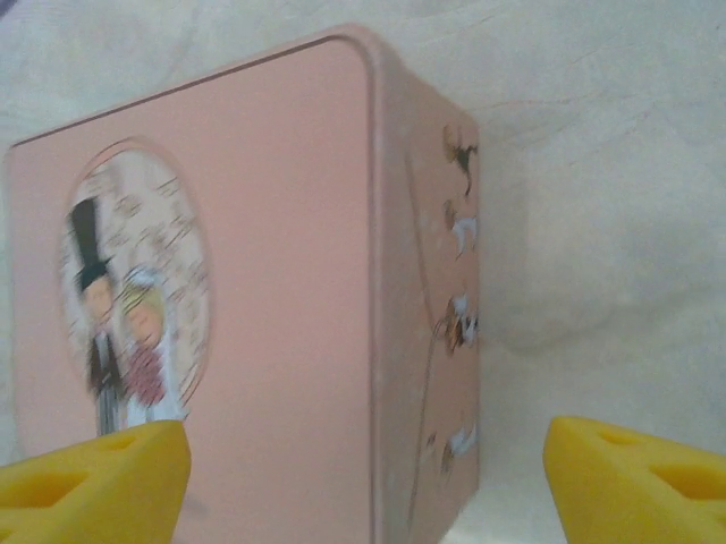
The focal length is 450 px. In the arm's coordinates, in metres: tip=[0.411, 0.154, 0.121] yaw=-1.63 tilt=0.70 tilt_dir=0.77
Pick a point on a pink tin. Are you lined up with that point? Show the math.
Pink tin: pixel (245, 257)
Where the gripper would land if lowered vertically: (503, 354)
Error right in the image ≈ -0.059 m
Error up in the image ≈ 0.041 m
Image right, in the arm's axes = (cos(yaw), sin(yaw)) = (cos(-1.63), sin(-1.63)) = (-0.059, -0.998)
Image up, in the arm's axes = (-sin(yaw), cos(yaw)) = (0.998, -0.059)
Move = error right · image right + error up · image up = -0.059 · (-0.059, -0.998) + 0.041 · (0.998, -0.059) = (0.044, 0.056) m
Goal = tip + move = (0.411, 0.154) + (0.044, 0.056) = (0.455, 0.210) m
Length of the move = √(0.044² + 0.056²) = 0.071 m
Lined up (within 0.02 m)? 0.071 ≥ 0.02, so no
